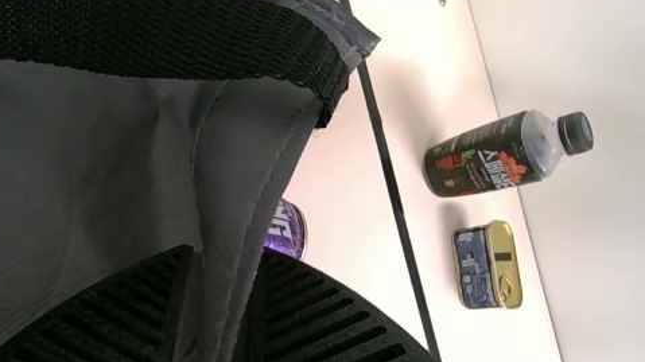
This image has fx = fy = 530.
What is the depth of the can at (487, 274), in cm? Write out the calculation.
Actual size: about 8.7 cm
Opposite edges: (481, 227), (492, 307)
Size in pixels = sqrt((492 - 481)^2 + (307 - 227)^2) = 81 px
Depth = focal length * actual size / size in pixels = 530 * 8.7 / 81 = 56.9 cm
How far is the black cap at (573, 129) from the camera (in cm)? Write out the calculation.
Actual size: about 3.8 cm
Opposite edges: (569, 115), (582, 152)
Size in pixels = sqrt((582 - 569)^2 + (152 - 115)^2) = 39 px
Depth = focal length * actual size / size in pixels = 530 * 3.8 / 39 = 51.6 cm
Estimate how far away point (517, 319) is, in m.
0.669
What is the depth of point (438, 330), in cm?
55.3
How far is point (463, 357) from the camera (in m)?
0.574
